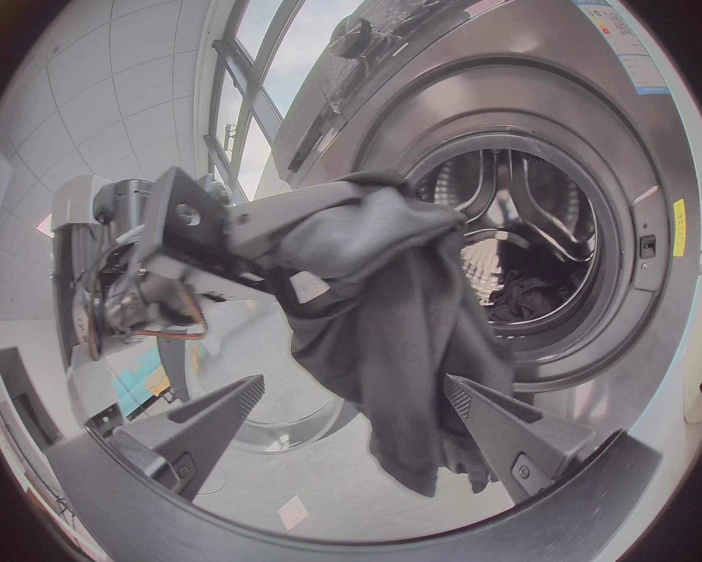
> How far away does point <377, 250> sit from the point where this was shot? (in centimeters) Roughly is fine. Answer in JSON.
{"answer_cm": 7}
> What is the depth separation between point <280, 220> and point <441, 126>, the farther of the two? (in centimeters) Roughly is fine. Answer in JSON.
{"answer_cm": 7}
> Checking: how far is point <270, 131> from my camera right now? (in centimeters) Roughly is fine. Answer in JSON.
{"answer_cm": 109}
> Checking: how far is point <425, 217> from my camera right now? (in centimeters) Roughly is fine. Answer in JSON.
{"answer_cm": 8}
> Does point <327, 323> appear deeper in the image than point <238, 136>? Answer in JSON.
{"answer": false}
